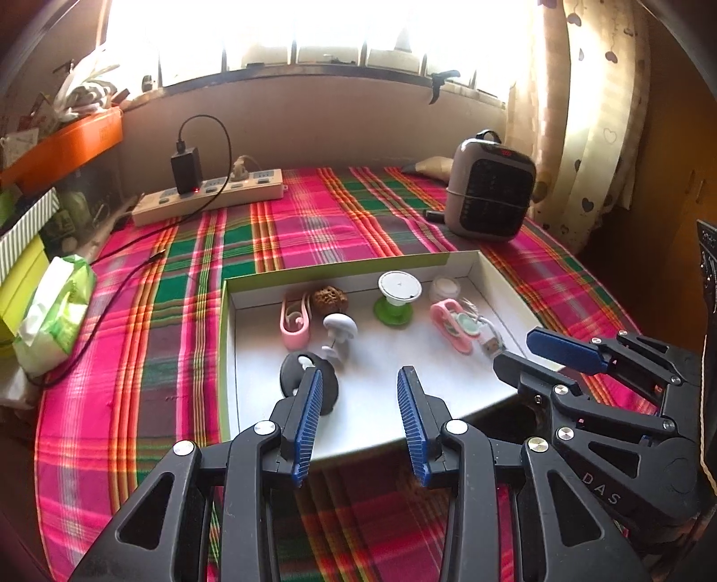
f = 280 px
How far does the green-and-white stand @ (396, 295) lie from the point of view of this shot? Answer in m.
0.206 m
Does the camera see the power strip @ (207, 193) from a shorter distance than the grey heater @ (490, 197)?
nope
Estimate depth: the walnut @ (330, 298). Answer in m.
0.209 m
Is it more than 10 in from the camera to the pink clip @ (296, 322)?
nope
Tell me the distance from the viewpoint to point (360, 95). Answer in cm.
43.9 cm
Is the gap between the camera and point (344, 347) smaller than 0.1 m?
nope
